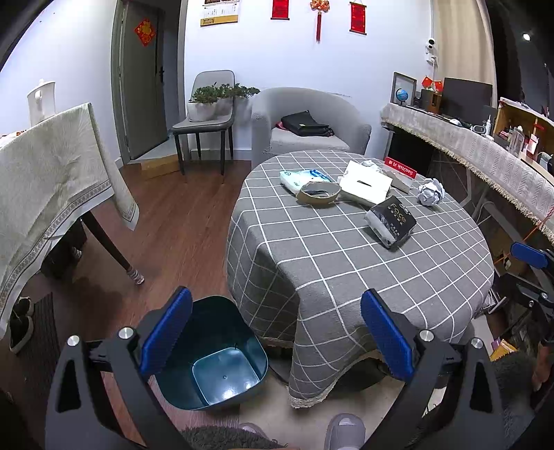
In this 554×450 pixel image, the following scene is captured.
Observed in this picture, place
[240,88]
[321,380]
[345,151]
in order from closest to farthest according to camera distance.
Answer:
[321,380]
[345,151]
[240,88]

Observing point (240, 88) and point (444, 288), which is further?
point (240, 88)

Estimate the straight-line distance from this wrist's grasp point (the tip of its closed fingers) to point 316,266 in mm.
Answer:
93

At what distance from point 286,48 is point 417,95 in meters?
1.19

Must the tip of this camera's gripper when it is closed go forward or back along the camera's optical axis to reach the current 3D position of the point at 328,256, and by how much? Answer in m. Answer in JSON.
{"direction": "forward", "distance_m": 0.095}

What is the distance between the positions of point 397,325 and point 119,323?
0.89 metres

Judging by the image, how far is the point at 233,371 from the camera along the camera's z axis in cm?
51.6

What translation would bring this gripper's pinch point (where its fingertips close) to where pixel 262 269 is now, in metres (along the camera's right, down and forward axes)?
(-0.015, 0.012, 0.116)

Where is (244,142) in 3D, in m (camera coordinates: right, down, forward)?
(-0.267, -0.749, 1.725)

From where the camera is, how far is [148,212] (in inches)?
45.46

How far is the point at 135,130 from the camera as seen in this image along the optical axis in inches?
73.00

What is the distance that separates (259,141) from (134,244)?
878 mm

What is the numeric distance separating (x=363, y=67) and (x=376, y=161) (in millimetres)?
1431

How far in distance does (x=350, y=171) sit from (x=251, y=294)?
0.24 metres

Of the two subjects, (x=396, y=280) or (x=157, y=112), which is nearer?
(x=396, y=280)

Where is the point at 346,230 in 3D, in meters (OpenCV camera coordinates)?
(0.091, 0.002, 0.263)

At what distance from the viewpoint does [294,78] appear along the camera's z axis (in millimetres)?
1377

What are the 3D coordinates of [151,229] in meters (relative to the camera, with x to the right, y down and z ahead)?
(-0.684, 0.002, 1.030)

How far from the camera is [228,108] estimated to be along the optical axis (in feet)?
4.63

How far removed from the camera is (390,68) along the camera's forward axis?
1200 mm

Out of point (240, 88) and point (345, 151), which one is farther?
point (240, 88)

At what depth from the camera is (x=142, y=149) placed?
81.35 inches

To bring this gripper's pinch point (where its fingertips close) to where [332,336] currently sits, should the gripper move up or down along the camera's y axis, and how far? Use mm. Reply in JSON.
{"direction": "down", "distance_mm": 70}

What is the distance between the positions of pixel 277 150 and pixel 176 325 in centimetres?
117.7

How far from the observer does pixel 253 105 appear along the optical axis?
1092 mm

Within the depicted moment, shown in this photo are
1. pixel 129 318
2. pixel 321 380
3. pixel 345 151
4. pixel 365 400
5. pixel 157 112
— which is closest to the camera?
pixel 321 380

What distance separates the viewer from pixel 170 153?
1994mm
